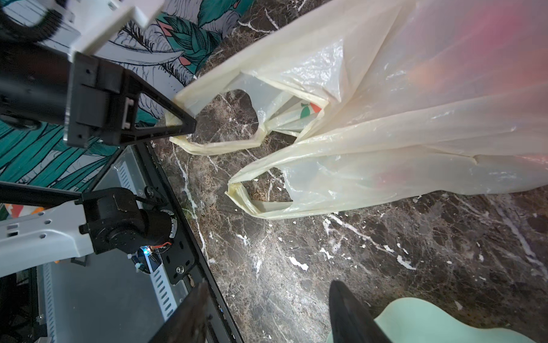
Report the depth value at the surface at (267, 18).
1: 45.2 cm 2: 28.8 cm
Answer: 1
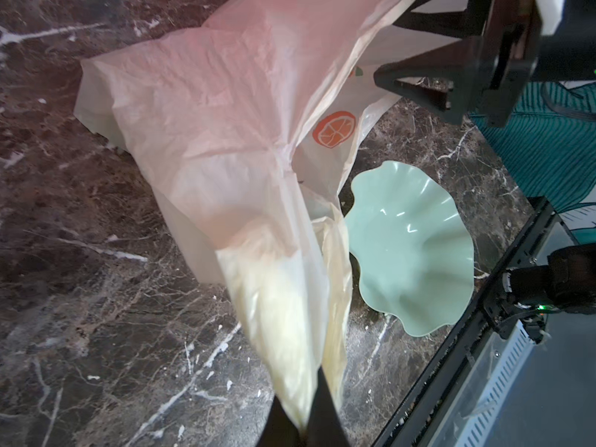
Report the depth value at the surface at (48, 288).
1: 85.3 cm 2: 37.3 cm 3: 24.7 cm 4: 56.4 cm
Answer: 3
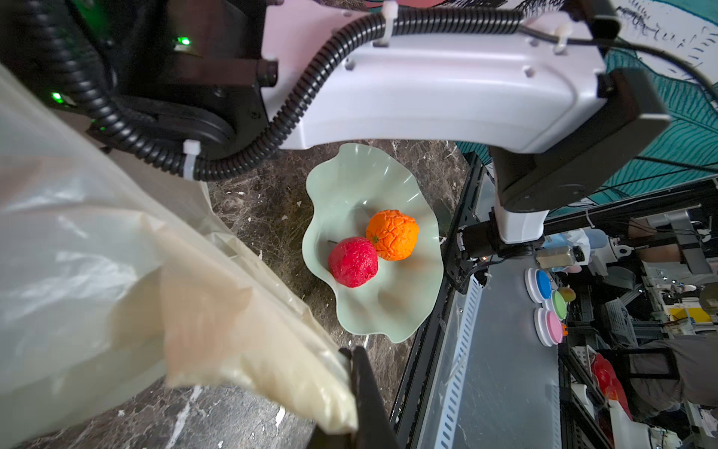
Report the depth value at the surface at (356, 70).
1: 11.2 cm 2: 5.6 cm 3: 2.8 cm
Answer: 1
